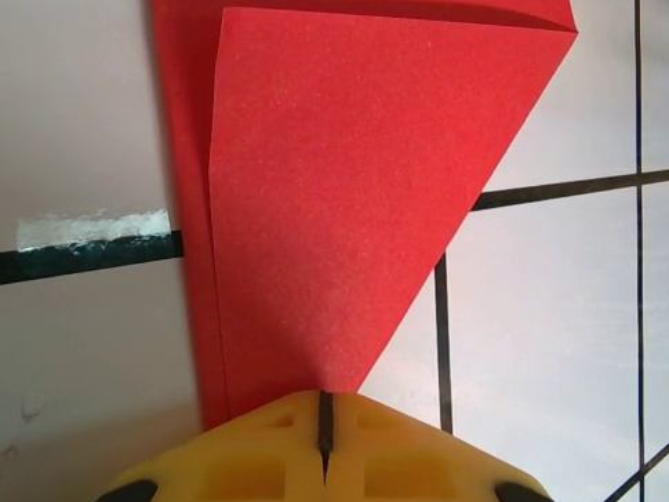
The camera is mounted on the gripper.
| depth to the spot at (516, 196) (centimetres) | 13.4 |
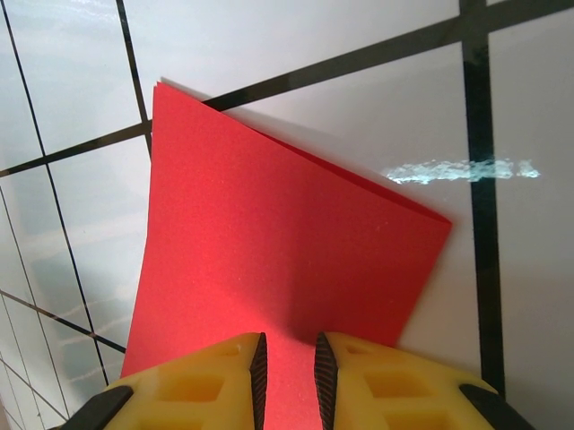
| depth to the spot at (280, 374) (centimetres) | 10.5 |
